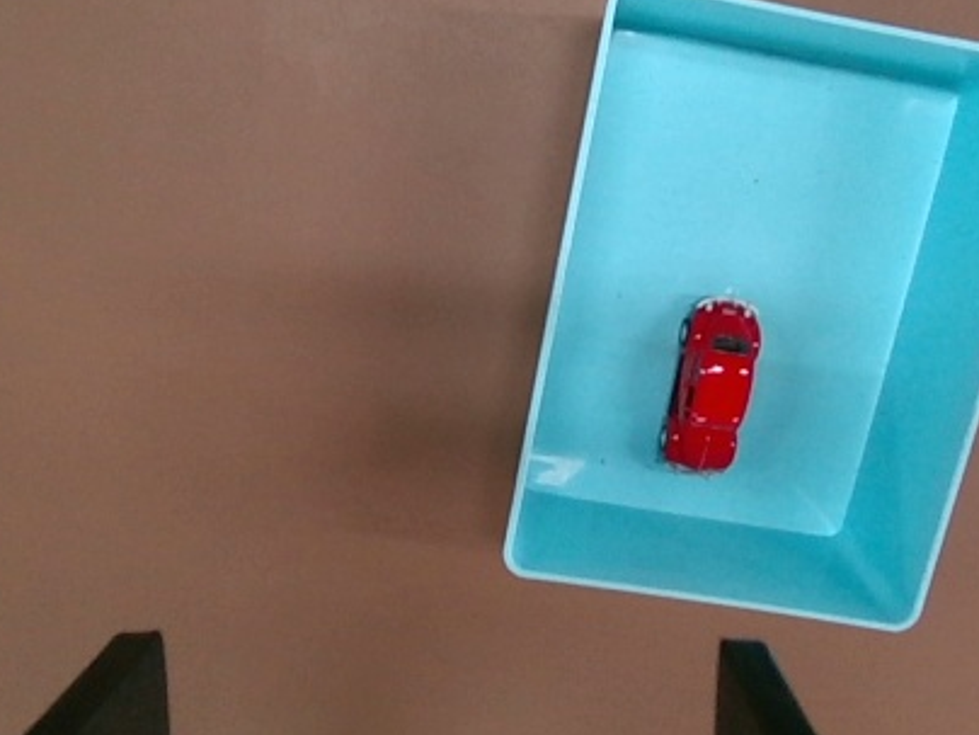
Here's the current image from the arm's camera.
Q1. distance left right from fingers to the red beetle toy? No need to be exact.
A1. Roughly 133 mm to the right.

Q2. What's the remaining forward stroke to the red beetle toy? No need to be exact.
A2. That'd be 393 mm.

